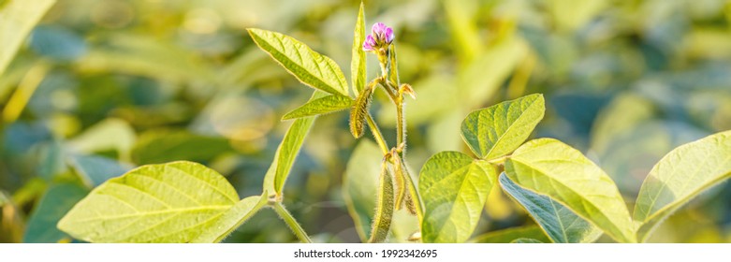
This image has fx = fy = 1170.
Input: How much distance separates the camera from the sunlit leaf near (157, 206)? Answer in a sentence.
Output: The camera is 56.0 cm from the sunlit leaf near (157, 206).
Input: How much distance separates the camera from the fuzzy green pod near (383, 208)? Answer in a sentence.
Output: The camera is 52.1 cm from the fuzzy green pod near (383, 208).
Input: How much distance separates the camera from the spot at pixel (616, 222)? Answer in a sentence.
Output: The camera is 47.8 cm from the spot at pixel (616, 222).
Input: How much distance separates the camera from the spot at pixel (504, 127)? Answer in a sentence.
Output: The camera is 51.6 cm from the spot at pixel (504, 127).
Input: How much distance separates the camera from the spot at pixel (124, 184)? Answer in a sentence.
Output: The camera is 56.2 cm from the spot at pixel (124, 184).
